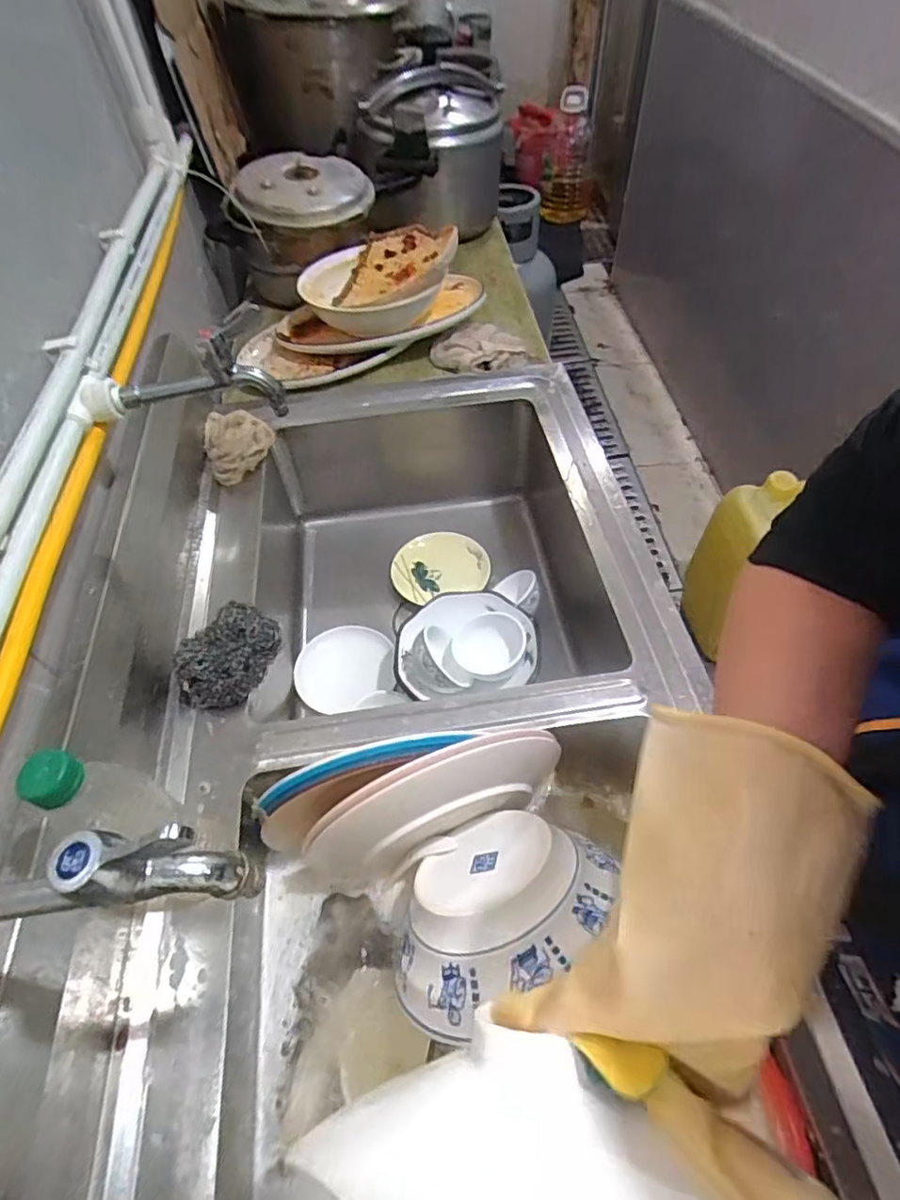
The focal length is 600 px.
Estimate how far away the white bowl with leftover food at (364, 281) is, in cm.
109.1
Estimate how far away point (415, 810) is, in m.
0.544
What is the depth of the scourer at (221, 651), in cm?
63.8
